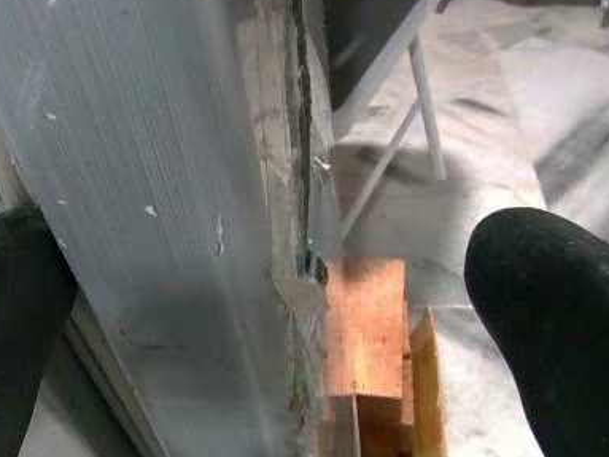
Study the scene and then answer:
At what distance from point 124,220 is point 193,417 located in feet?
0.157

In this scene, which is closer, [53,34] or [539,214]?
[53,34]

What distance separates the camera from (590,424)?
0.248 feet

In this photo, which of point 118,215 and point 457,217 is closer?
point 118,215

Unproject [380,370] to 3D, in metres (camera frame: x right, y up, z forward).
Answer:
(0.083, -0.157, 0.742)

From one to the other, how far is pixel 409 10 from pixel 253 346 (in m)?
0.913

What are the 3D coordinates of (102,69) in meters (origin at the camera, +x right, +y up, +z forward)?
(-0.021, 0.017, 0.066)

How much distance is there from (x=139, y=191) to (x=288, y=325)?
3.8 centimetres

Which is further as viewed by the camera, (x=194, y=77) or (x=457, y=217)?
(x=457, y=217)

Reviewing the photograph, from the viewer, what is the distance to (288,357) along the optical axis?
0.356 ft

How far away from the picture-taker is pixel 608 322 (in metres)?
0.075

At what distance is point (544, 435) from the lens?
0.086m

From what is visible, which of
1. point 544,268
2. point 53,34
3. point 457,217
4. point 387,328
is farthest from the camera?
point 457,217

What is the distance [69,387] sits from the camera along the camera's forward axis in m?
0.111

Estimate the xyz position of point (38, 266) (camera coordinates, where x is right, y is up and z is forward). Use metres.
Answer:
(-0.035, -0.005, 0.082)

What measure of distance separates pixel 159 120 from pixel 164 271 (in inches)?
0.93

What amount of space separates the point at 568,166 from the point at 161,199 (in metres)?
1.260

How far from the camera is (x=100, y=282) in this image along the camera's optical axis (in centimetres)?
8.7

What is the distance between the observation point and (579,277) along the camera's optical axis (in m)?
0.081

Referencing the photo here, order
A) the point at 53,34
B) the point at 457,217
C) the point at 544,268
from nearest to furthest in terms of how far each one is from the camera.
the point at 53,34 < the point at 544,268 < the point at 457,217

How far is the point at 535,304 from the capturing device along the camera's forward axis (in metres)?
0.087

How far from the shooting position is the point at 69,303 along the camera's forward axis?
0.304 ft

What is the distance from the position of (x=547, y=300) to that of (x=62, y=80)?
0.064 metres
